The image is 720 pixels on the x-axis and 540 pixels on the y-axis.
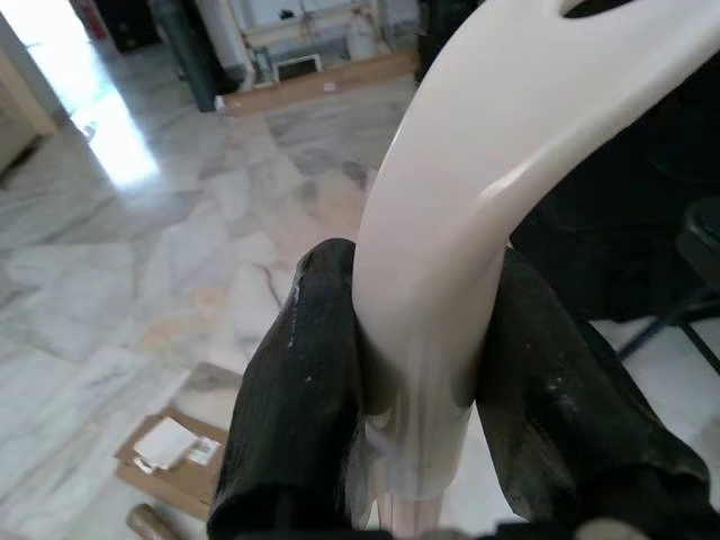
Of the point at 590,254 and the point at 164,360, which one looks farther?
the point at 164,360

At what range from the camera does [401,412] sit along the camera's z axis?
7.4 centimetres

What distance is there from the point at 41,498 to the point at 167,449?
0.257 meters

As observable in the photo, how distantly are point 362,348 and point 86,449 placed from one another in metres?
1.049

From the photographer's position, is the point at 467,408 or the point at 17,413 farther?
the point at 17,413

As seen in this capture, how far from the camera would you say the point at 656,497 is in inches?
2.56

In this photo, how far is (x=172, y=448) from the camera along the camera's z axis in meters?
0.831

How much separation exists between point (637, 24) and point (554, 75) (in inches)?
0.45

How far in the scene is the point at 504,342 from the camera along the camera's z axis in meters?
0.067

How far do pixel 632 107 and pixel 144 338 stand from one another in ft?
3.877

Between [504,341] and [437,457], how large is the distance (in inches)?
1.37

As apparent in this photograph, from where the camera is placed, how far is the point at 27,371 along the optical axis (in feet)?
3.542

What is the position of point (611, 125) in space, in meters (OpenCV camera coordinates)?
(0.037, -0.021, 0.067)

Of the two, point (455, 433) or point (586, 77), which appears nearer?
point (586, 77)

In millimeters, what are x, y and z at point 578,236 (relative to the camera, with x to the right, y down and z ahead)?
(382, -47, 789)

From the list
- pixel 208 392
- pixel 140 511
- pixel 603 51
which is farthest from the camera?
pixel 208 392

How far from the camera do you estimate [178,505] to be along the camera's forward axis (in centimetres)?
76.9

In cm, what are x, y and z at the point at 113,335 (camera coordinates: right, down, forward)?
(-61.3, 17.9, 111.6)

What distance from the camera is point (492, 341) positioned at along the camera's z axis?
0.229 ft

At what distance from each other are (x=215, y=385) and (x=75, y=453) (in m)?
0.293

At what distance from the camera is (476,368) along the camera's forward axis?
71mm

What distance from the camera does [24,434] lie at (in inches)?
37.29

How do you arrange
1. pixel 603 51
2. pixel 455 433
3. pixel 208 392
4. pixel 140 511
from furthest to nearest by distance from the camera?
pixel 208 392, pixel 140 511, pixel 455 433, pixel 603 51
